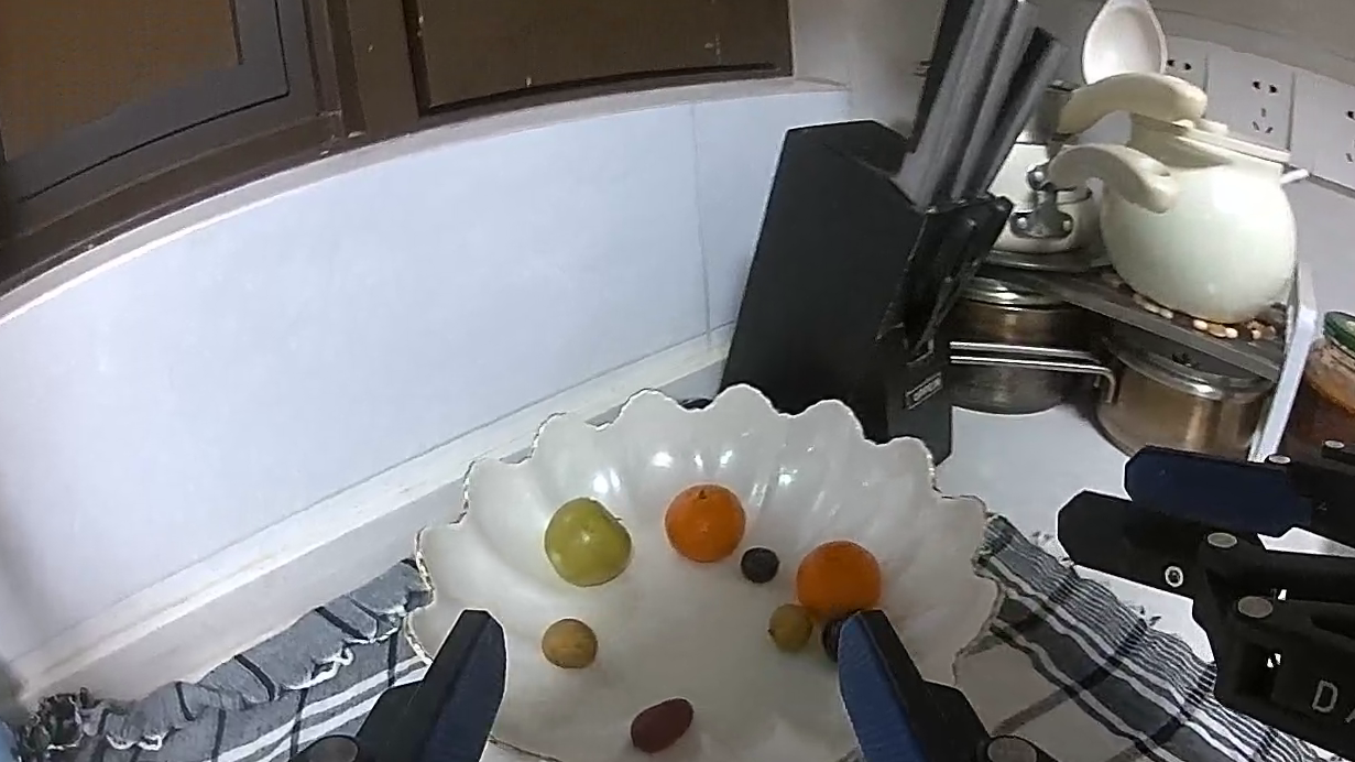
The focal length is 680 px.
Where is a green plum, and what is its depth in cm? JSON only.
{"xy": [583, 537], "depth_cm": 36.4}
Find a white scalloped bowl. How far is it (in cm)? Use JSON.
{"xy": [676, 627], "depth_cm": 35.4}
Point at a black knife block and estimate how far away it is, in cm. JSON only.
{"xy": [847, 274], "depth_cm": 37.7}
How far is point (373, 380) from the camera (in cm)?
38.0
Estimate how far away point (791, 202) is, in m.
0.387
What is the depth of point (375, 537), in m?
0.399
